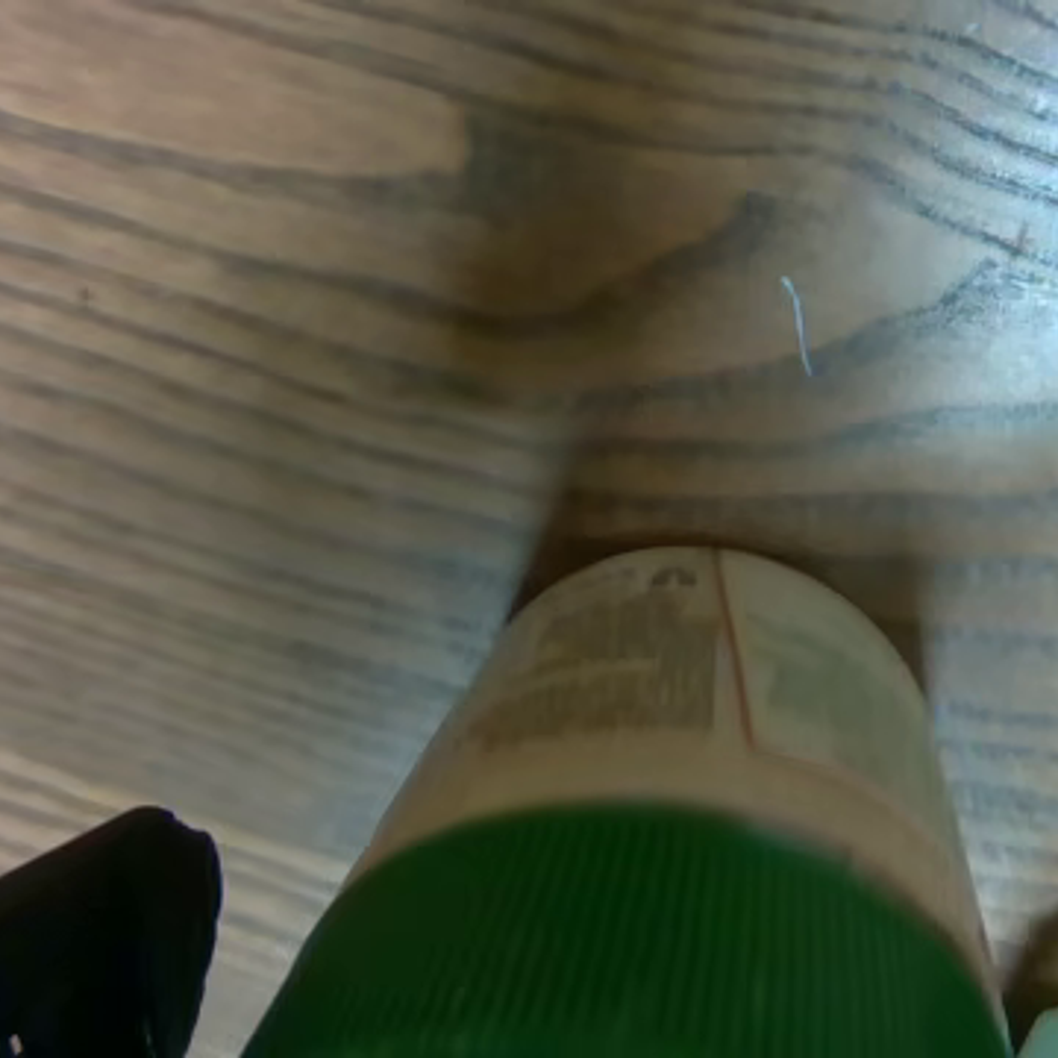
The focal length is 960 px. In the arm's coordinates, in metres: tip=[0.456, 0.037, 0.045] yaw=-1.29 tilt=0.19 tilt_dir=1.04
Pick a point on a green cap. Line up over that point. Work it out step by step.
Green cap: pixel (589, 927)
Spot straight below the gripper: (692, 659)
Offset right in the picture ≈ 0.001 m
Offset up in the picture ≈ 0.016 m (as if seen from straight overhead; perspective puts the point's pixel below the landing spot)
Picture right, in the arm's axes = (cos(yaw), sin(yaw)) = (cos(-1.29), sin(-1.29)) = (0.277, -0.961)
Picture up, in the arm's axes = (-sin(yaw), cos(yaw)) = (0.961, 0.277)
Move = offset right × picture right + offset up × picture up = 0.001 × (0.277, -0.961) + 0.016 × (0.961, 0.277) = (0.016, 0.003) m
Goal = tip + move = (0.456, 0.037) + (0.016, 0.003) = (0.472, 0.040) m
Length of the move = √(0.016² + 0.003²) = 0.016 m
Lined up already (within 0.02 m)? 0.016 < 0.02, so yes
